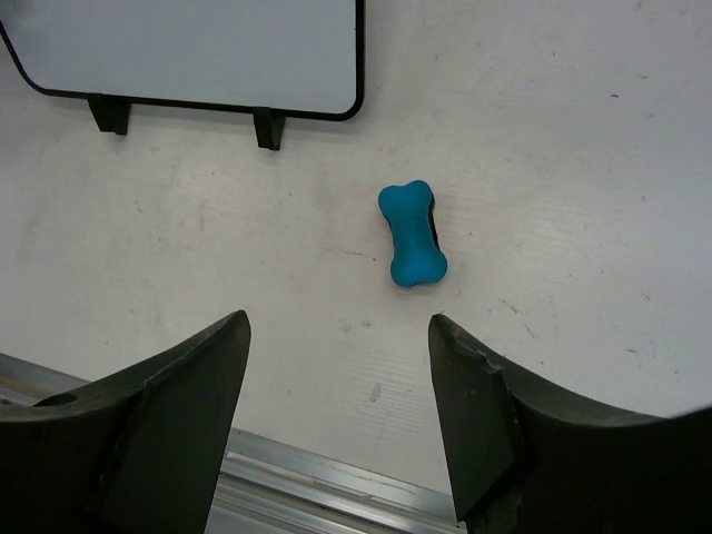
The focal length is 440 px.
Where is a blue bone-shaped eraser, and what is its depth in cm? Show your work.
Location: (406, 206)
Edge pixels: (404, 186), (421, 281)
Apparent span = √((421 - 404)² + (281 - 186)²) = 97 px
Actual span ≈ 6.8 cm
Distance = focal length · actual span / apparent span = 440 · 6.8 / 97 = 30.8 cm
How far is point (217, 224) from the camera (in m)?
0.359
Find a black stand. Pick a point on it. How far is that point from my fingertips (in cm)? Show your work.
Where the fingertips would meet: at (337, 322), depth ≈ 14.9 cm
Black stand: at (109, 110), depth ≈ 35.7 cm
Forward = object depth - fingertip depth = 35.7 - 14.9 = 20.8 cm
Right of the fingertips ≈ -19.8 cm
Down from the fingertips ≈ -15.2 cm
Total distance = √(forward² + right² + down²) = √(20.8² + (-19.8)² + (-15.2)²) = 32.5 cm
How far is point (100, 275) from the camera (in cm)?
38.1
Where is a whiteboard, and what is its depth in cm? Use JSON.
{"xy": [278, 55], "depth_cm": 29.9}
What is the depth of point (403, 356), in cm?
32.2
